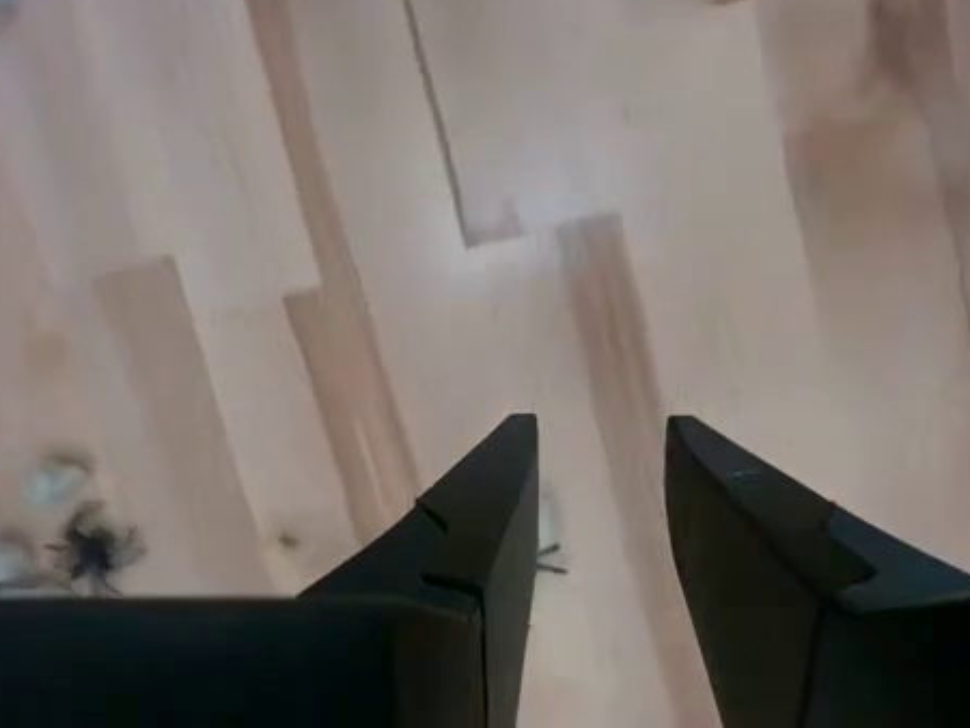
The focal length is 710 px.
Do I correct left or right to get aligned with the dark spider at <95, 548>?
That's left.

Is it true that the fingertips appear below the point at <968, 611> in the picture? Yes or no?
No.

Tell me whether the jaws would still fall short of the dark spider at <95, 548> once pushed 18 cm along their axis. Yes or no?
no

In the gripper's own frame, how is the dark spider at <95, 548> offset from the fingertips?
Shift 15.6 cm to the left, 8.7 cm down and 8.9 cm forward.

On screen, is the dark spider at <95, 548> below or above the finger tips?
The dark spider at <95, 548> appears below the finger tips in the picture.

